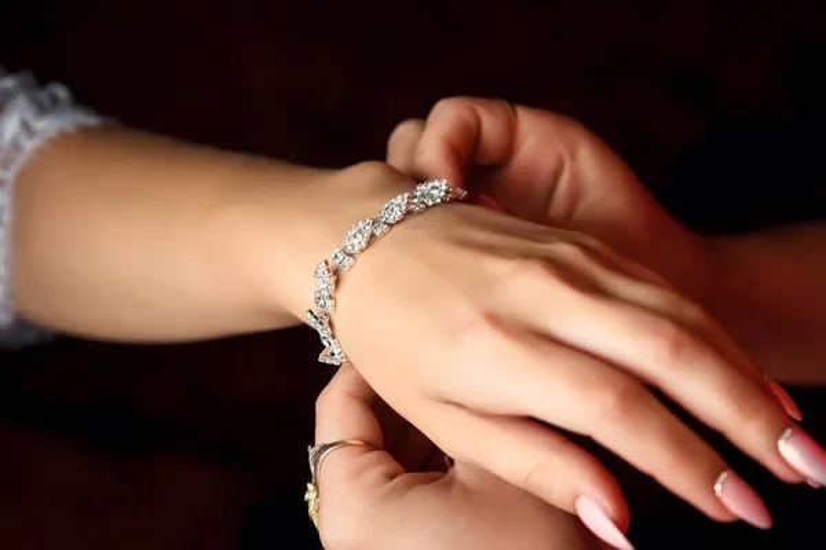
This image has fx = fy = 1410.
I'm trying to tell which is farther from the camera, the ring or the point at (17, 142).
point at (17, 142)
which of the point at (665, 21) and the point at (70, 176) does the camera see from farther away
point at (665, 21)
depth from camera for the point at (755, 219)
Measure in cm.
49.2
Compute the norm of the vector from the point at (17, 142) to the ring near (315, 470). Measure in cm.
16.5
